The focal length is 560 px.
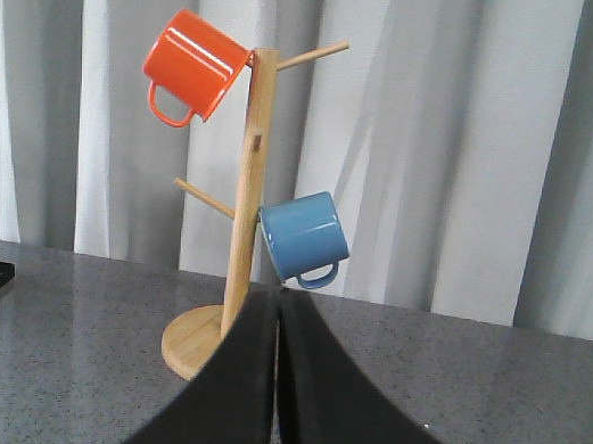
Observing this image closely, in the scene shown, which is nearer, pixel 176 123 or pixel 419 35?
pixel 176 123

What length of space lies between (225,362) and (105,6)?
58.4cm

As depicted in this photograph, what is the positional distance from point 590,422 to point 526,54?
1.182ft

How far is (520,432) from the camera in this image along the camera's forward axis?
513 millimetres

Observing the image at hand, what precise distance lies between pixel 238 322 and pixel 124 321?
1.693 feet

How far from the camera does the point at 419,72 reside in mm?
607

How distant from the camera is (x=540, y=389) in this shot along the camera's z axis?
57.9cm

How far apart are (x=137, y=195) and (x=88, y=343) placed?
0.221m

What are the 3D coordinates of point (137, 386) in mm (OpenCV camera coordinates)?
(-138, 142, 489)

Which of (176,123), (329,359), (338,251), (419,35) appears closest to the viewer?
(329,359)

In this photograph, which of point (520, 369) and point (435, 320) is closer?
point (520, 369)

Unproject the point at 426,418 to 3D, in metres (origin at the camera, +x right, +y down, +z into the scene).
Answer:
(0.114, 0.172, 0.510)

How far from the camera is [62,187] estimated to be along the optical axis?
716mm

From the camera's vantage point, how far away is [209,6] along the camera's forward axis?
595 millimetres

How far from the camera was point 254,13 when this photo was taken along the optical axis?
22.76 inches

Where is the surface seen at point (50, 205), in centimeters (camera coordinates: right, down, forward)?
(-32.0, -2.2, 72.2)

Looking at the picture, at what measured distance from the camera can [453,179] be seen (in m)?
0.656

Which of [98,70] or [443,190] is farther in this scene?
[443,190]

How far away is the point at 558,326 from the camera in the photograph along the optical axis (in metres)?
0.696

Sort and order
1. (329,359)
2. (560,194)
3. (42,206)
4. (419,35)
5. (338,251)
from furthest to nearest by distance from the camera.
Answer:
(42,206)
(560,194)
(419,35)
(338,251)
(329,359)

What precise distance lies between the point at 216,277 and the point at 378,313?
20.2 cm

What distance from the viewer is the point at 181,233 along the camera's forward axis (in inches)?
27.92

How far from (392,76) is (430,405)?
33.1 cm
